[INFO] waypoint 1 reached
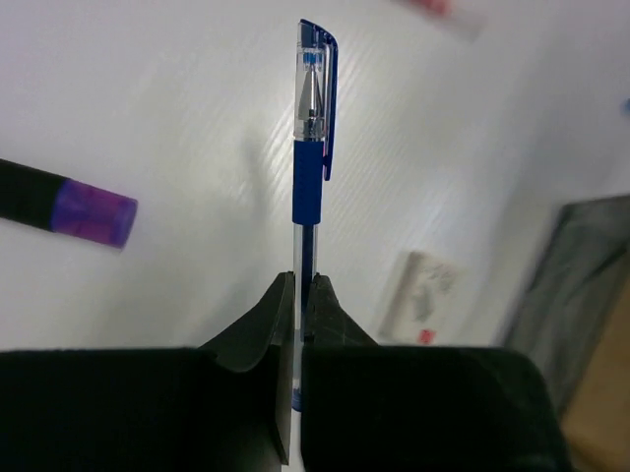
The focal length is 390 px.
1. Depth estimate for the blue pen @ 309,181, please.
4.9 inches
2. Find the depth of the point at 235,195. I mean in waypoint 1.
8.4 inches
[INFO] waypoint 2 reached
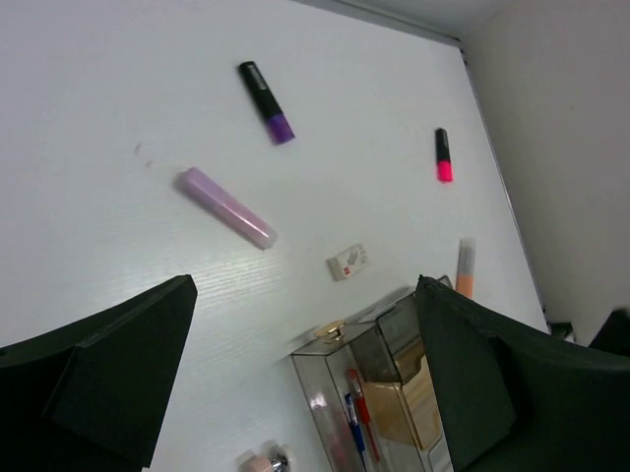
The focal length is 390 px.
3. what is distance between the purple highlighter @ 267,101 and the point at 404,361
13.9 inches
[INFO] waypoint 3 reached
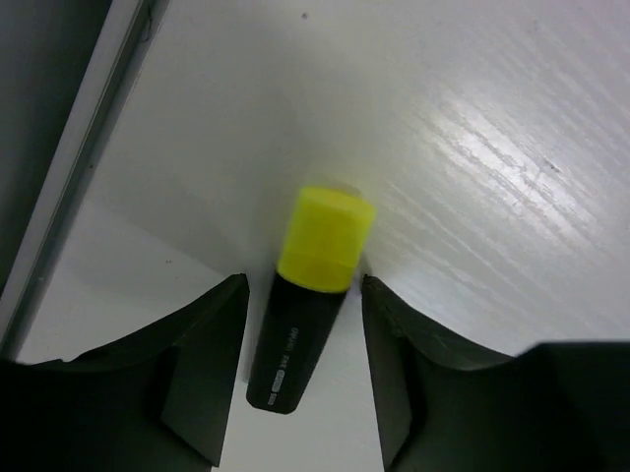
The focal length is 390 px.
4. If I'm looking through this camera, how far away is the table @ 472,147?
4.9 inches
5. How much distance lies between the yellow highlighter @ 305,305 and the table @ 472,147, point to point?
3.1 inches
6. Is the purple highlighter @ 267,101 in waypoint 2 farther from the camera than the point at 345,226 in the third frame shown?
yes
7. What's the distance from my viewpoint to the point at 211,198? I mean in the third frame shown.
5.5 inches
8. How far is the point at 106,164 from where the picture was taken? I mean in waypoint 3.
5.4 inches
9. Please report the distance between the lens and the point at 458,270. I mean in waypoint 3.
5.7 inches
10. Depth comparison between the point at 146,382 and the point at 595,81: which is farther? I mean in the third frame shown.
the point at 595,81
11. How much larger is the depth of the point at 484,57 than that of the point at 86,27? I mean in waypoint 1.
2.2 inches
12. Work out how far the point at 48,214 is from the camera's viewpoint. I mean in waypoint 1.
7.1 inches
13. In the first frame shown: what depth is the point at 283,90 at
8.6 inches
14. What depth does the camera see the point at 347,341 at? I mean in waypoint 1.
3.2 inches
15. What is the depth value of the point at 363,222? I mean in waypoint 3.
5.2 inches
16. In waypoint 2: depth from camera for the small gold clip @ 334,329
16.4 inches
